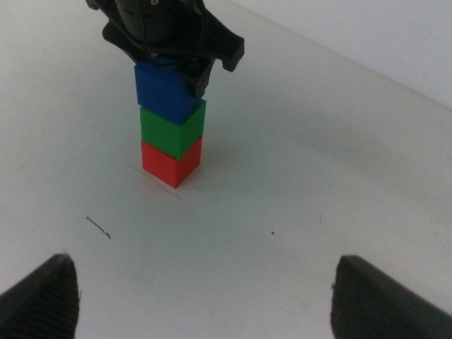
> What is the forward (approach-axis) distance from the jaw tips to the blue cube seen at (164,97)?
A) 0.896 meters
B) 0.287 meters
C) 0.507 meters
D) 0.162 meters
B
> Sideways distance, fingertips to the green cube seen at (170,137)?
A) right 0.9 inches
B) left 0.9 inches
B
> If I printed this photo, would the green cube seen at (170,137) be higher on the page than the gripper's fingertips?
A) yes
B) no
A
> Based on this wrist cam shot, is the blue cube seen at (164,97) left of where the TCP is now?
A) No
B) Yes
B
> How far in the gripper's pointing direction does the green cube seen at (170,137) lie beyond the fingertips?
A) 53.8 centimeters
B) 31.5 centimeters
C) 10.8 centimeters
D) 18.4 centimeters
B
